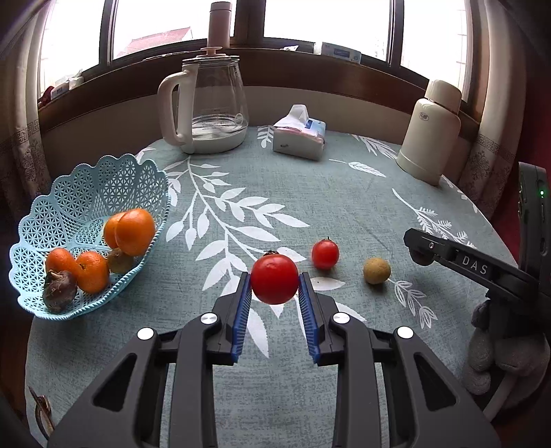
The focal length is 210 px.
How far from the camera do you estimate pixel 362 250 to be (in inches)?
8.83

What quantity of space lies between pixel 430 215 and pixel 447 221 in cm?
4.6

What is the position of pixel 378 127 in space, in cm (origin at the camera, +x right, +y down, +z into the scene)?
(35.0, -32.6, 58.7)

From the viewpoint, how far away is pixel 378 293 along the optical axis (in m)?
0.18

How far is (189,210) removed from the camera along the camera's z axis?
0.24m

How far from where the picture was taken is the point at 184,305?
158 mm

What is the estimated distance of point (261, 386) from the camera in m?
0.12

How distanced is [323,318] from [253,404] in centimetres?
9.4

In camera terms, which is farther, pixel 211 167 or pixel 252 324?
pixel 211 167

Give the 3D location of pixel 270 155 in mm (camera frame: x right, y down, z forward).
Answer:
(-5, -127, 369)

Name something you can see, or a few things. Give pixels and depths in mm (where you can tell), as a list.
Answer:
- round red tomato (274, 278): 109 mm
- pale blue lattice plastic basket (86, 193)
- worktop (344, 193): 297 mm

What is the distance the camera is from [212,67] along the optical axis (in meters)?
0.28

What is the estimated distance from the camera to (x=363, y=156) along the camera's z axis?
42.4cm

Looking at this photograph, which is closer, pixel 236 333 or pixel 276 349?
pixel 236 333

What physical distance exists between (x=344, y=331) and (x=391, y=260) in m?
0.18

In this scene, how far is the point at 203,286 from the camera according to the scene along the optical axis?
0.17 meters

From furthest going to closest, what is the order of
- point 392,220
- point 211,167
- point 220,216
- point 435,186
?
1. point 435,186
2. point 211,167
3. point 392,220
4. point 220,216

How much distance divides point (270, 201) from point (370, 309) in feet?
0.57
